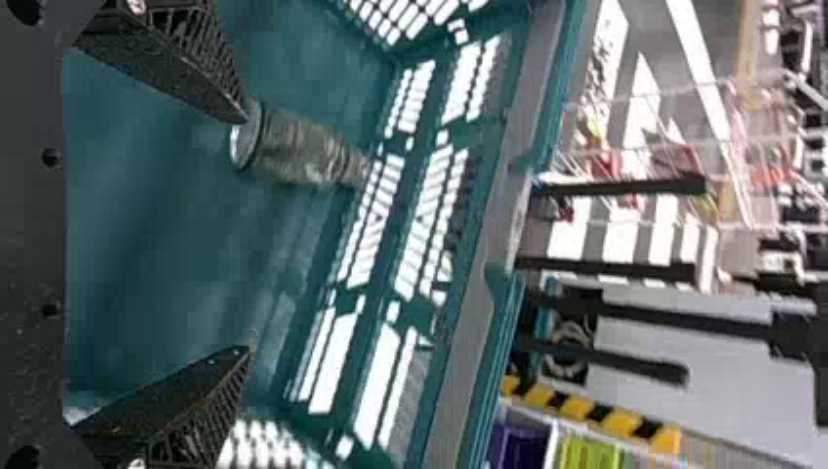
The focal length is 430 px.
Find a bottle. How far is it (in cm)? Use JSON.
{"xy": [301, 151], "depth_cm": 40.2}
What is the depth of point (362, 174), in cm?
47.9
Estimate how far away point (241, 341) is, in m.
0.41
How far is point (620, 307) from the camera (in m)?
1.18
